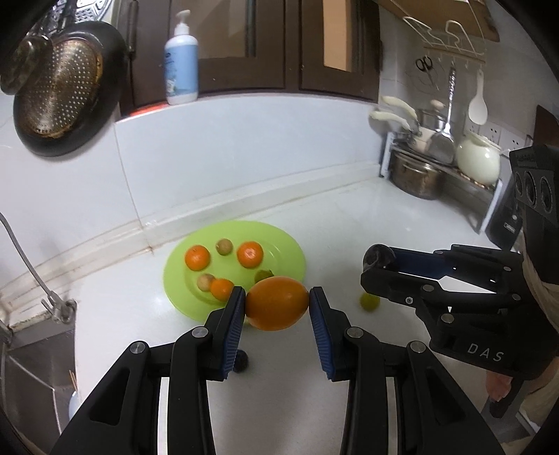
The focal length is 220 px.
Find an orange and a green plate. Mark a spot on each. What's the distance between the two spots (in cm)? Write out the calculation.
Orange: at (276, 302), depth: about 11.1 cm
Green plate: at (284, 258), depth: about 33.6 cm
Difference in the image plane: about 1.1 cm
Depth difference = 33.6 - 11.1 = 22.5 cm
Straight-line distance = sqrt(difference in the image plane^2 + depth difference^2) = sqrt(1.1^2 + 22.5^2) = 22.5 cm
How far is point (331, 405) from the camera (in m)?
0.171
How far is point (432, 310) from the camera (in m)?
0.086
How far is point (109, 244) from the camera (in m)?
0.314
